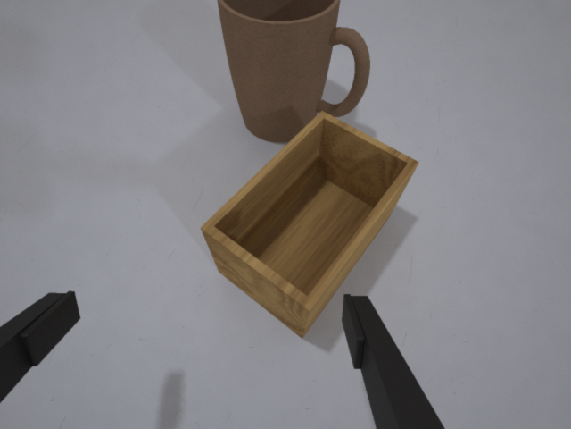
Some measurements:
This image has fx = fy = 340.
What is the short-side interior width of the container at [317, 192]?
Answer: about 6 centimeters
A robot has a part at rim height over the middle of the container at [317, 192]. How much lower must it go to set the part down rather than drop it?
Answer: about 5 centimeters
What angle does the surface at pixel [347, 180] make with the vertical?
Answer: about 0 degrees
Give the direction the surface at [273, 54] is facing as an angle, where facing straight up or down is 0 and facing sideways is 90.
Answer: about 89 degrees
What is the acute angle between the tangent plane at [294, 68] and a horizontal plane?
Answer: about 88 degrees
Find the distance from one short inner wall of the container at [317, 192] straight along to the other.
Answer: about 10 centimeters
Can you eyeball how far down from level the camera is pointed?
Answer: about 59 degrees
